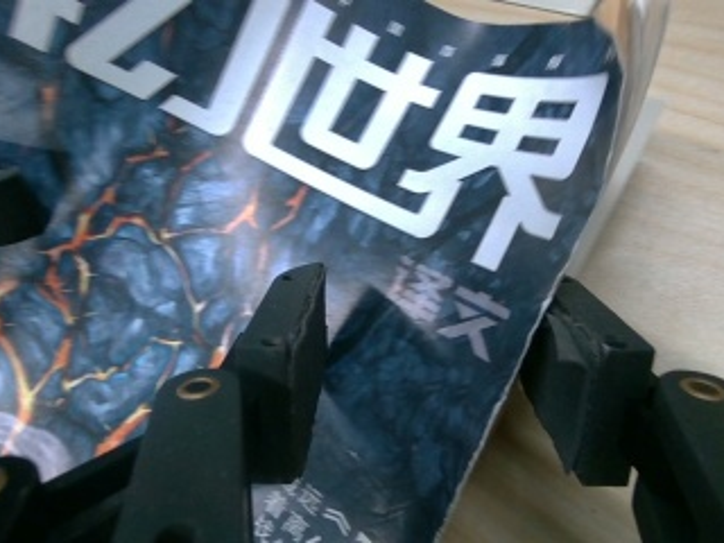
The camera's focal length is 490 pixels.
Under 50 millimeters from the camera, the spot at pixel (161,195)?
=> Nope
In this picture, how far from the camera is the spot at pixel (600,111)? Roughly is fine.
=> Estimated at 79 millimeters.
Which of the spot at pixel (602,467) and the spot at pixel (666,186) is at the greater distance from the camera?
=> I think the spot at pixel (666,186).
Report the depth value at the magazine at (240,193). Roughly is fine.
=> The magazine at (240,193) sits about 112 millimeters away.
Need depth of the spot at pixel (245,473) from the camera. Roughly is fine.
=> 52 millimeters from the camera.
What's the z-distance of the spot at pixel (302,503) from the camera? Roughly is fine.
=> Roughly 94 millimeters.
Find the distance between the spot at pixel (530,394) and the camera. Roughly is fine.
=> Approximately 84 millimeters.
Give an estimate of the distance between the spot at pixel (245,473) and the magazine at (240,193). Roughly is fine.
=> About 73 millimeters, straight-line.
